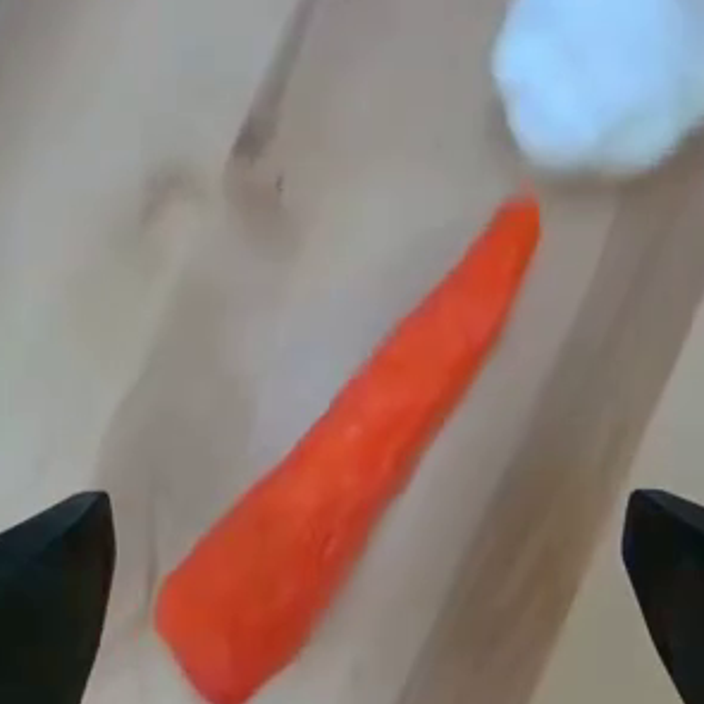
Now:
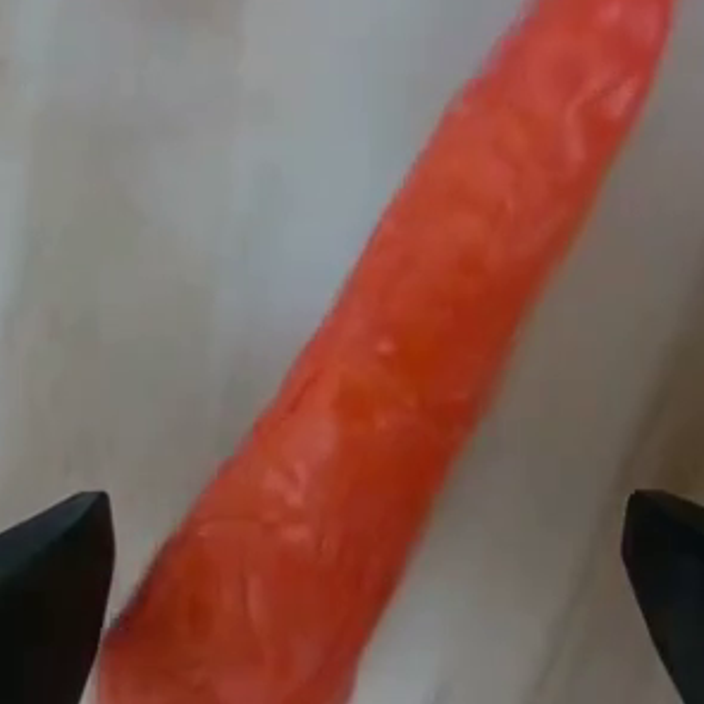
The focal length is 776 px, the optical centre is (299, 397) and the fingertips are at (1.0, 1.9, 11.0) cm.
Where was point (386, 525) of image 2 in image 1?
[340, 538]
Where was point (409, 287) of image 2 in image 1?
[365, 408]
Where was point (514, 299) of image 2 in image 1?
[422, 425]
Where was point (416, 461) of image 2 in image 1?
[360, 505]
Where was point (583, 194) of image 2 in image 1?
[466, 372]
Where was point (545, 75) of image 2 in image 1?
[448, 313]
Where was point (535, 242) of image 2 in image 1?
[437, 393]
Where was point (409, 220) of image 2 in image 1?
[369, 374]
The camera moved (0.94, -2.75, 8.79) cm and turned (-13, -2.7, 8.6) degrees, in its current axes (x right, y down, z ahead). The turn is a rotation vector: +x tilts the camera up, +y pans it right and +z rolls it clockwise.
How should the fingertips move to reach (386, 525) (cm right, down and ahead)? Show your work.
Same point in image 1: (340, 538)
Lens distortion: small
With the camera's turn undone = (340, 538) rotated by (13, 2.7, -8.6) degrees = (383, 351)
Disparity in y = 351 - 525 = -174 px
Pixels from centre = 351 - 397 = -46 px
Depth = (focal length · move down - pixels from centre · move ahead) / disparity = (776 · (-2.75) - (-46) · 8.79) / (-174) = (-2134 - (-404.34)) / (-174) = -1729.66 / (-174) = 9.9 cm
Right of the camera = (x - centre x) · depth / focal length = (386 - 299) · 9.9 / 776 = 1.1 cm
Down from the camera = (y - centre y) · depth / focal length = (525 - 397) · 9.9 / 776 = 1.6 cm
From the fingertips = (right, down, depth) - fingertips = (1.1, 1.6, 9.9) - (1.0, 1.9, 11.0) = (0.1, -0.3, -1.1) cm
Between the fingers? yes
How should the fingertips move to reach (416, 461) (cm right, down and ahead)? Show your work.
Same point in image 1: (360, 505)
Lens distortion: small
With the camera's turn undone = (360, 505) rotated by (13, 2.7, -8.6) degrees = (399, 316)
Disparity in y = 316 - 461 = -145 px
Pixels from centre = 316 - 397 = -81 px
Depth = (focal length · move down - pixels from centre · move ahead) / disparity = (776 · (-2.75) - (-81) · 8.79) / (-145) = (-2134 - (-711.99)) / (-145) = -1422.01 / (-145) = 9.8 cm
Right of the camera = (x - centre x) · depth / focal length = (416 - 299) · 9.8 / 776 = 1.5 cm
Down from the camera = (y - centre y) · depth / focal length = (461 - 397) · 9.8 / 776 = 0.8 cm
From the fingertips = (right, down, depth) - fingertips = (1.5, 0.8, 9.8) - (1.0, 1.9, 11.0) = (0.5, -1.1, -1.2) cm
Between the fingers? maybe
